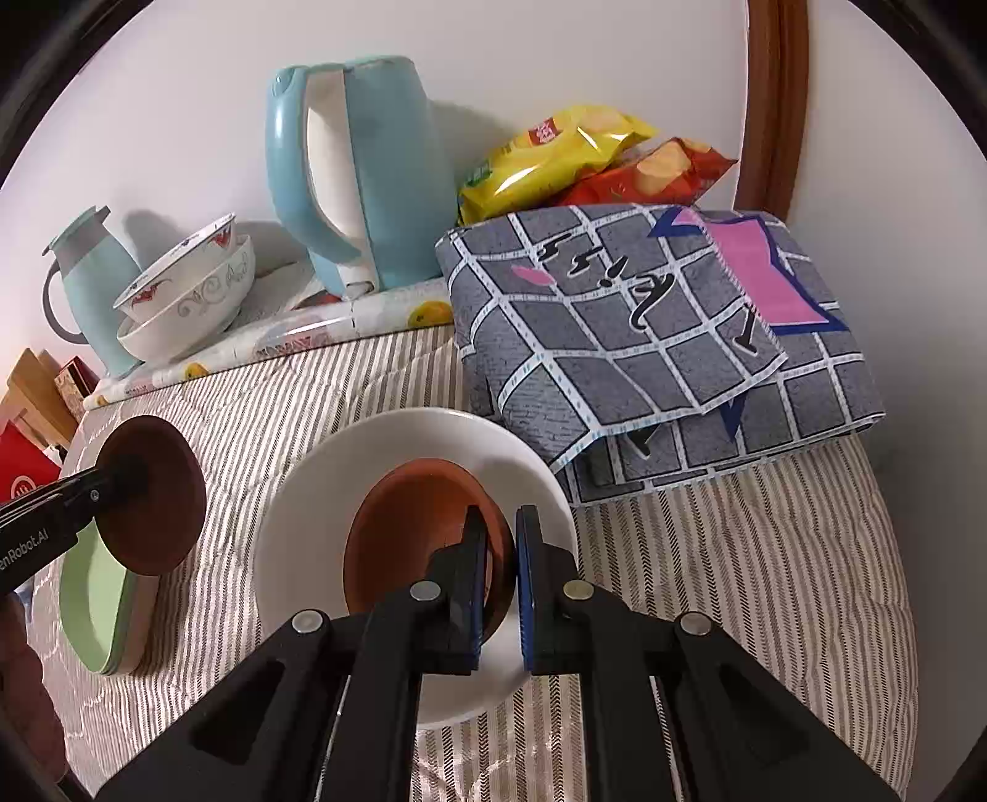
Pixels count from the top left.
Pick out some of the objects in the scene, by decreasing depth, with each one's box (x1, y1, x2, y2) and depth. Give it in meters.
yellow snack bag: [458, 105, 657, 225], 0.245 m
light blue kettle: [266, 57, 456, 297], 0.213 m
red snack bag: [552, 138, 737, 205], 0.197 m
gray checkered folded cloth: [436, 205, 884, 506], 0.187 m
white plate: [254, 408, 576, 728], 0.134 m

